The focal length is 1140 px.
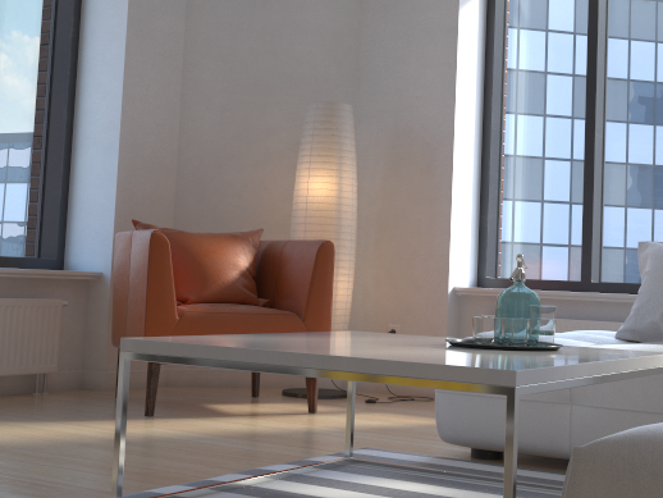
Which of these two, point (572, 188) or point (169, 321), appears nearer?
point (169, 321)

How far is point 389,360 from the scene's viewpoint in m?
2.48

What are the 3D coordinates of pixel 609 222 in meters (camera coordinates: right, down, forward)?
(1.51, -0.15, 6.11)

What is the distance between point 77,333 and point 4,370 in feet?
1.90

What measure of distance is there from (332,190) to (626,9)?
6.28ft

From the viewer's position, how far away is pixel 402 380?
2.46 m

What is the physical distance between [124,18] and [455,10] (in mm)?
1778

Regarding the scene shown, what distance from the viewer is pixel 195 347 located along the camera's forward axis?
2.78 metres

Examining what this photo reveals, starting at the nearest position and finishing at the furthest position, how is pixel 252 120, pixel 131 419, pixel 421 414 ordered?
pixel 131 419, pixel 421 414, pixel 252 120

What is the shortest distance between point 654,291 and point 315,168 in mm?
2189

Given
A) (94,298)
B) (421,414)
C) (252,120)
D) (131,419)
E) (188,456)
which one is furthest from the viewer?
(252,120)

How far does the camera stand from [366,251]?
6415 mm

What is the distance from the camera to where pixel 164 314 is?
492 centimetres

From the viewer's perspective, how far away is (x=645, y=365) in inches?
118

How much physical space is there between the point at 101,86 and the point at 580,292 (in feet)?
8.92

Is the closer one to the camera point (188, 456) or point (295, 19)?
point (188, 456)

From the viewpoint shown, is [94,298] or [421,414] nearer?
[421,414]

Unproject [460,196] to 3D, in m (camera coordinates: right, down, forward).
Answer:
(0.71, -0.29, 6.21)

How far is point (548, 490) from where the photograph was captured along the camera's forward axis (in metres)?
3.39

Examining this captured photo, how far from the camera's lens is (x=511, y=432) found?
2.31 m

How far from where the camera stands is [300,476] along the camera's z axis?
3.50 m

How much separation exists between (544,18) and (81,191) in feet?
9.00

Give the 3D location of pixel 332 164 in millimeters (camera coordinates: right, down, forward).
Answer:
(4, -444, 5944)
